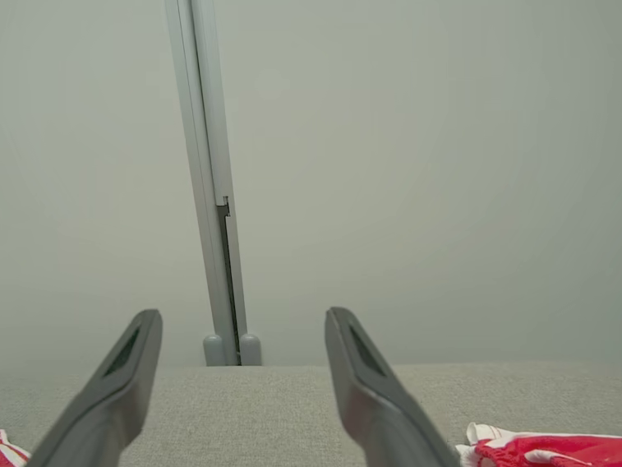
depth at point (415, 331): 732 mm
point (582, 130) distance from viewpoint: 679 mm
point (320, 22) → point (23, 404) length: 641 mm
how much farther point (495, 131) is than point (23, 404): 311 mm
